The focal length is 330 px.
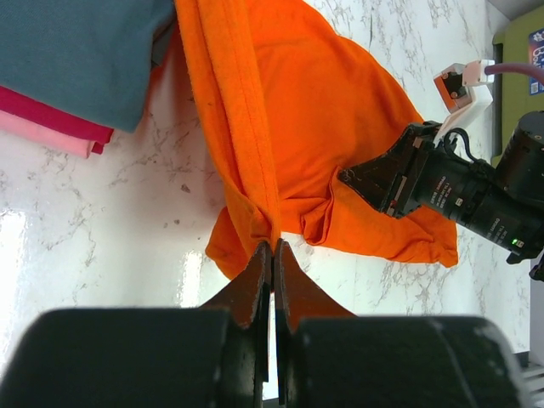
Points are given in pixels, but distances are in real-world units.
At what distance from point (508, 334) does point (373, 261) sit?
40.9cm

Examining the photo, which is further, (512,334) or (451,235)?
(512,334)

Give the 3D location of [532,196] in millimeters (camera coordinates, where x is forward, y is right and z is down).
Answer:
(258, 200, -7)

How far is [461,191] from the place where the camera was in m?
0.307

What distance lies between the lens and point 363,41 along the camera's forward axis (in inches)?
18.57

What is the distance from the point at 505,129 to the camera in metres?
0.621

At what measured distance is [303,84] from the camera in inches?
16.08

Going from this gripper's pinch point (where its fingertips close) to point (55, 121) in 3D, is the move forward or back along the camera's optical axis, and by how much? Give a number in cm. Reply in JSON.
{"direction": "forward", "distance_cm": 5.6}

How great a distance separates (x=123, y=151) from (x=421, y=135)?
0.278 m

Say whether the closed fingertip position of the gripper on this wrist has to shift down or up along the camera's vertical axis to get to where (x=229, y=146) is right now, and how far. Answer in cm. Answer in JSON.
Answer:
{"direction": "up", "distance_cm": 4.8}

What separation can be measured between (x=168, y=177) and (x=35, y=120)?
0.128 m

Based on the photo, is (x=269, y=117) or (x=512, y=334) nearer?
(x=269, y=117)

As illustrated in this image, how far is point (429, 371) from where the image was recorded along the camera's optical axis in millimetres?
30

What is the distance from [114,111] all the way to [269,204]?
0.395 feet

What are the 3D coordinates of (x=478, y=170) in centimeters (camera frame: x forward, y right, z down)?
(30.2, 18.5, -3.2)

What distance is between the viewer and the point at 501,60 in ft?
2.197

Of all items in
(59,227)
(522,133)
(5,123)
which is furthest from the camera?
(59,227)

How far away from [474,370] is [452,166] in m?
0.322

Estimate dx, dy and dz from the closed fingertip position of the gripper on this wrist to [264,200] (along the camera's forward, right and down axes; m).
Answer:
(0.005, -0.004, -0.021)

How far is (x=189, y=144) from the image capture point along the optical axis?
1.091 ft

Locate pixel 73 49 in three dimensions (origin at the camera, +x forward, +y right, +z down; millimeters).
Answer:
(187, -115, -88)

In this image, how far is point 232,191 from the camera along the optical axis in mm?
160

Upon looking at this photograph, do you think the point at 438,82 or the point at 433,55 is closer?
the point at 438,82

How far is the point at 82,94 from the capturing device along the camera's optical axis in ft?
0.632

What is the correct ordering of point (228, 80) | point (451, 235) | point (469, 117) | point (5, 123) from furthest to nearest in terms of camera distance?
point (451, 235) > point (469, 117) > point (5, 123) > point (228, 80)

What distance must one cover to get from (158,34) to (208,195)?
0.159m

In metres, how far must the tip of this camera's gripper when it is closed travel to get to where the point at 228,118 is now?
0.066
